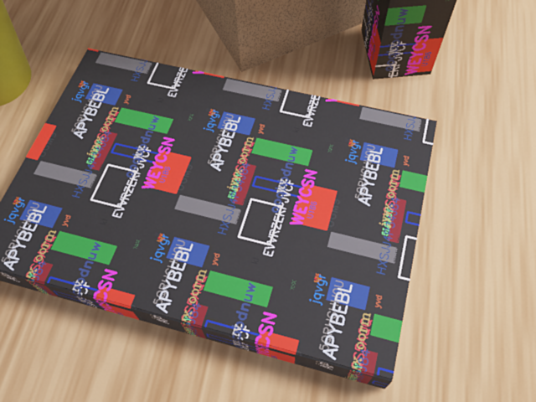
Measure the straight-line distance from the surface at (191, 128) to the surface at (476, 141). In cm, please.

approximately 17.5 cm

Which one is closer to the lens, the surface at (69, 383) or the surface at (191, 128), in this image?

the surface at (69, 383)

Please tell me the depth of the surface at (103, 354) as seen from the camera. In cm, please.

approximately 28.6 cm

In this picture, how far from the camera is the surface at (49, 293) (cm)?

approximately 29.9 cm

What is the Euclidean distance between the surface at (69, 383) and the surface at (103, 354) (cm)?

approximately 2.1 cm

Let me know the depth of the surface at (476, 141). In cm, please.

approximately 34.3 cm

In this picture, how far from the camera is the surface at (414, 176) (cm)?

approximately 30.7 cm

